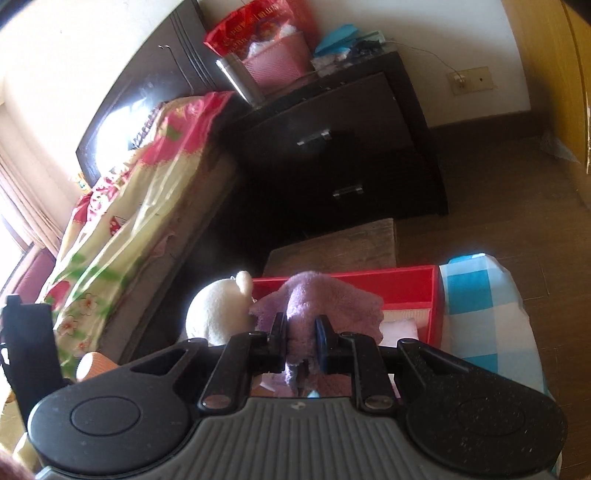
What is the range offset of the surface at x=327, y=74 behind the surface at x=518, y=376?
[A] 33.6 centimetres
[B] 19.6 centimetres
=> [A]
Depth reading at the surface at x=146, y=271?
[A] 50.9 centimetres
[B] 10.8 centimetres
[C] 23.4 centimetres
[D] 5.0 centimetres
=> [A]
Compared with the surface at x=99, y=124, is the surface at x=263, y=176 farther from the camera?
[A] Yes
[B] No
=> [B]
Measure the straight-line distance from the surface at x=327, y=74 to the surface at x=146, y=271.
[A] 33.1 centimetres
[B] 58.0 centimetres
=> [B]
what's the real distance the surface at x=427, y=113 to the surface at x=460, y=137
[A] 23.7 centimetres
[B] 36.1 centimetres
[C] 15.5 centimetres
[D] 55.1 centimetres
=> [C]
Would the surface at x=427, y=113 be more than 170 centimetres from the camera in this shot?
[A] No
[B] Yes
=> [A]
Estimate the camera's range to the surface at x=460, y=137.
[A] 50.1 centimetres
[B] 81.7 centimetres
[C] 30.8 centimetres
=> [B]
